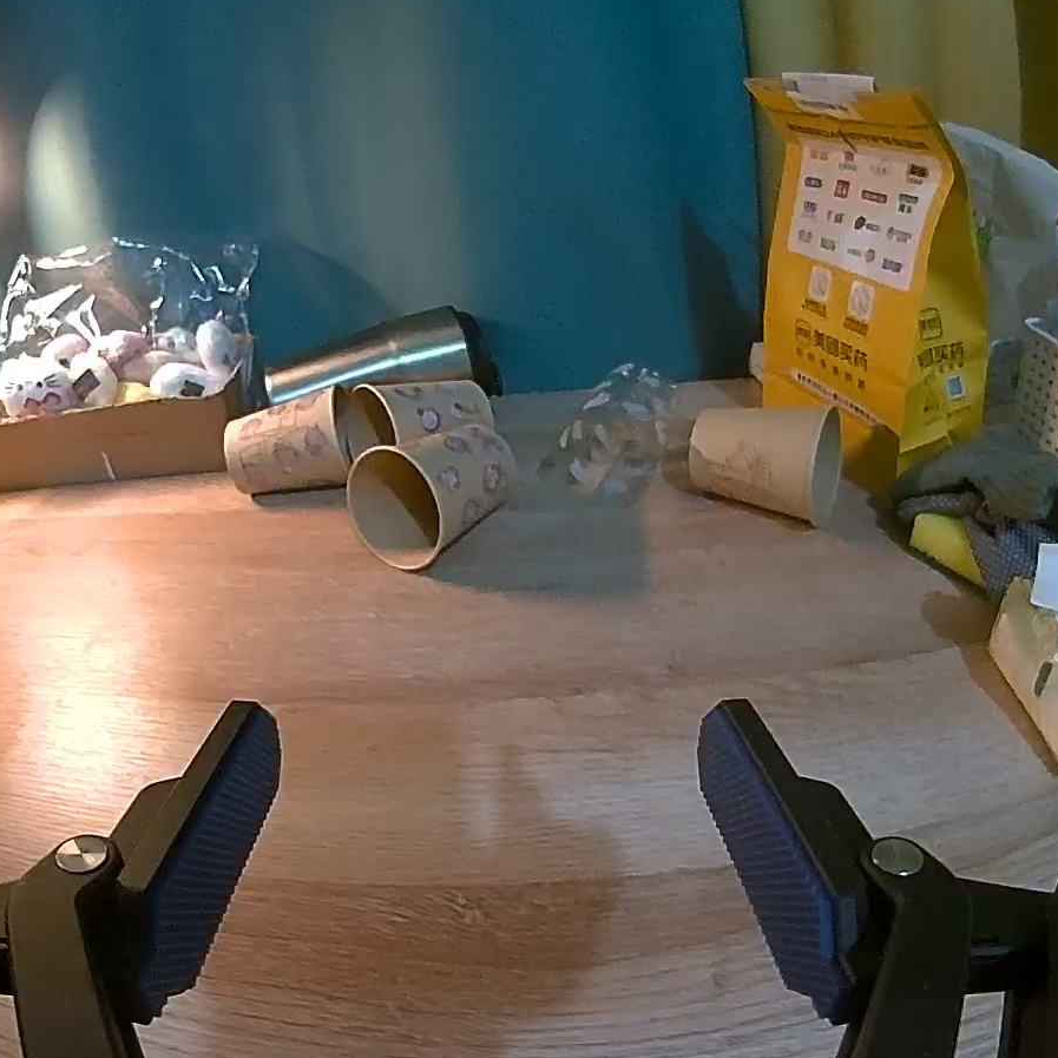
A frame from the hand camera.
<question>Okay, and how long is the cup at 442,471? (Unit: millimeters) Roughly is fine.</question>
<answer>100mm</answer>
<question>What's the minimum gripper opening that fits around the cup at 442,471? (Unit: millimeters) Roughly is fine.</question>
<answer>61mm</answer>
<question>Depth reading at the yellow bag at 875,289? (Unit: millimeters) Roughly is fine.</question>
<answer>382mm</answer>
